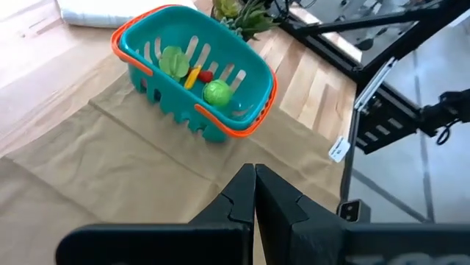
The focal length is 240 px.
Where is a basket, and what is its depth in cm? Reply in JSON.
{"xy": [170, 26], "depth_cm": 40.1}
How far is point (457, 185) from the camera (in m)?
2.243
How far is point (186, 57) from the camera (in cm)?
43.0
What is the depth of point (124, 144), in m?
0.340
